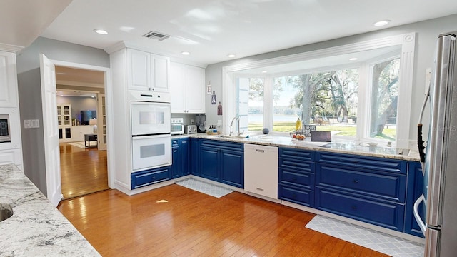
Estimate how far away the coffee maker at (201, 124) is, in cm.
497.7
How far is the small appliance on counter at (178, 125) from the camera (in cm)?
443.4
